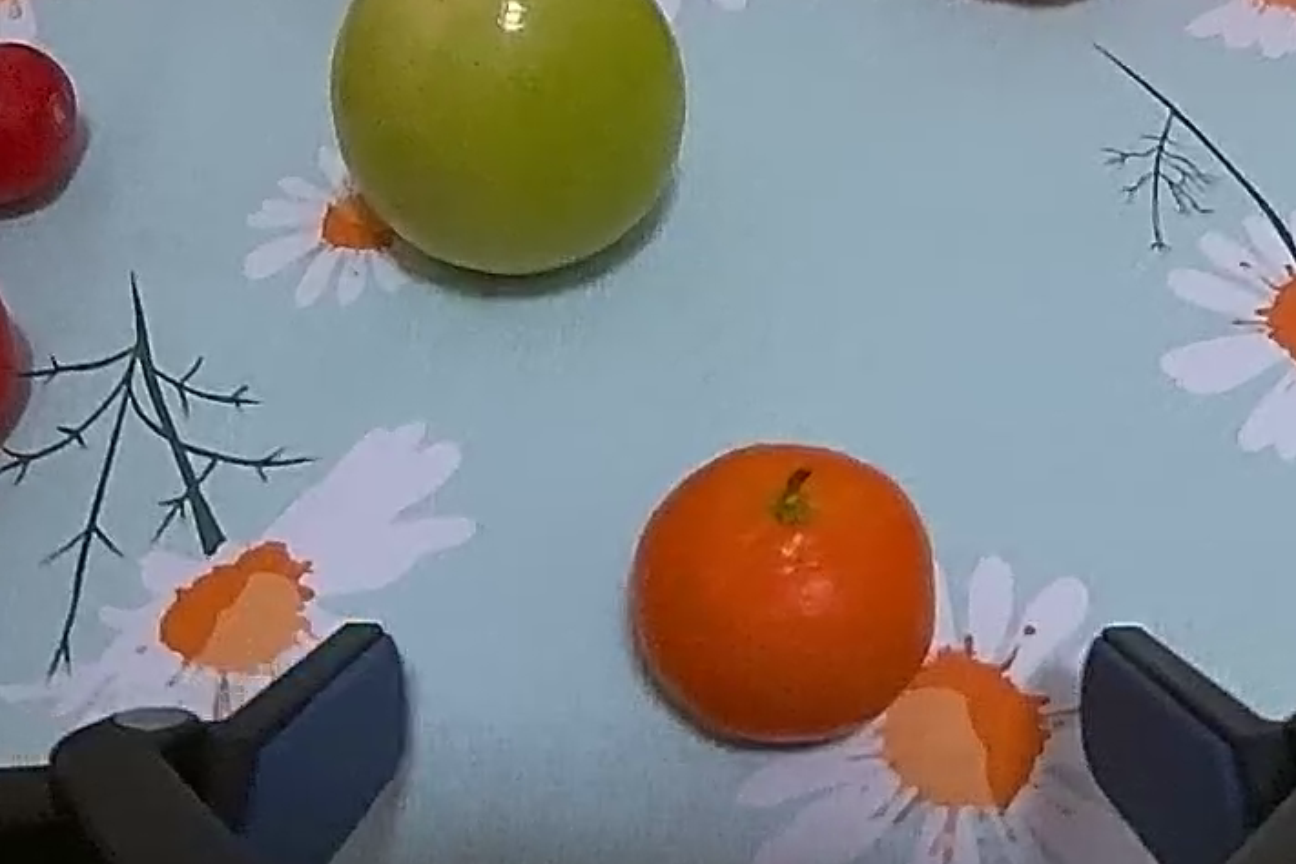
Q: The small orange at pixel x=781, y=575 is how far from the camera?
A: 15.1 cm
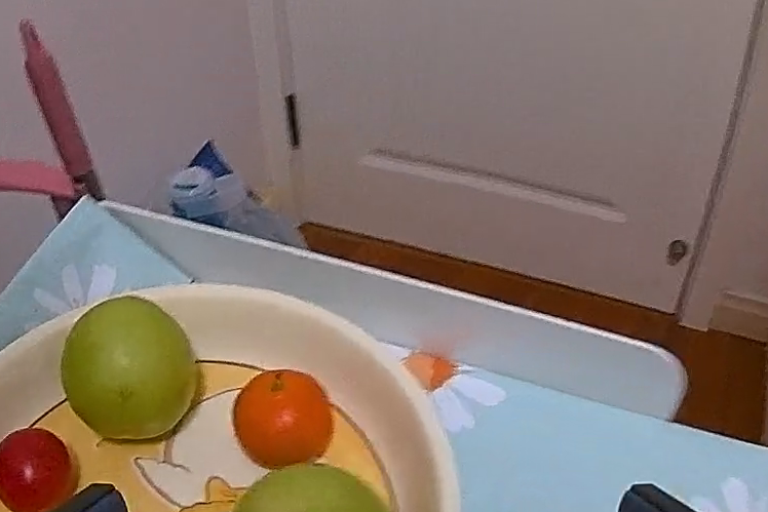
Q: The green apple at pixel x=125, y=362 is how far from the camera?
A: 26.3 cm
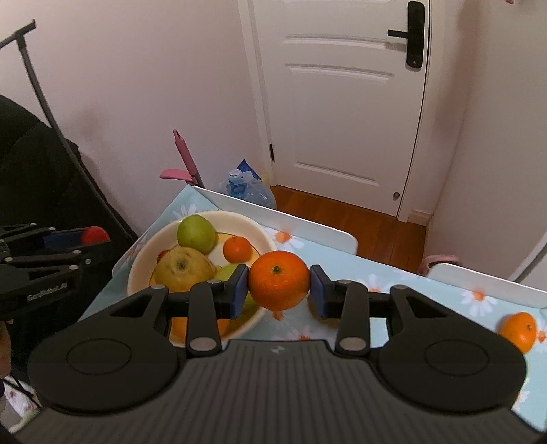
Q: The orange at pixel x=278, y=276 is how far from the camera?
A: 12.0 cm
